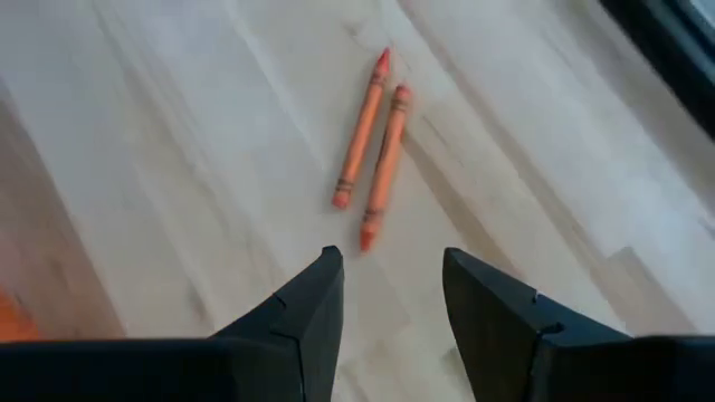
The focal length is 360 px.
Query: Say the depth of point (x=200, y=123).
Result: 0.203 m
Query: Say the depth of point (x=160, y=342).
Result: 0.035 m
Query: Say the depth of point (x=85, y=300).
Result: 0.194 m
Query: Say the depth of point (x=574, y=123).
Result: 0.190 m
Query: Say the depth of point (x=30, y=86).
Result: 0.212 m
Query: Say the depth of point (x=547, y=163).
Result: 0.188 m
